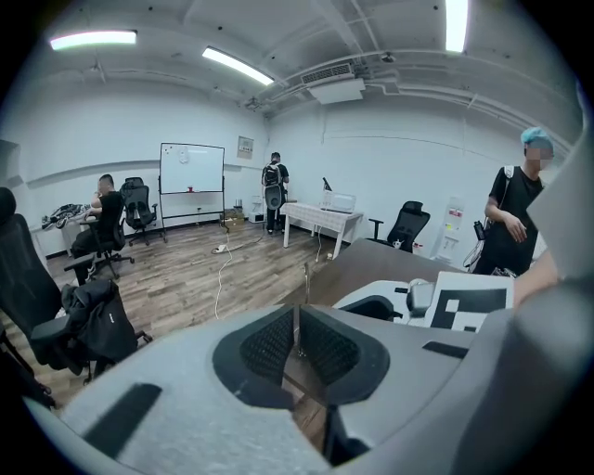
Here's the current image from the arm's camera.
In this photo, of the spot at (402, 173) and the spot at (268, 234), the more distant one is the spot at (268, 234).
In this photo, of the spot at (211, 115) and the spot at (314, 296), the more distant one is the spot at (211, 115).
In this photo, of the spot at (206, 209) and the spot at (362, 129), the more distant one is the spot at (206, 209).
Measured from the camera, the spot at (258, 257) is 1.97 metres away.
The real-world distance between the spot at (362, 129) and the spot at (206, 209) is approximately 3.75 metres.
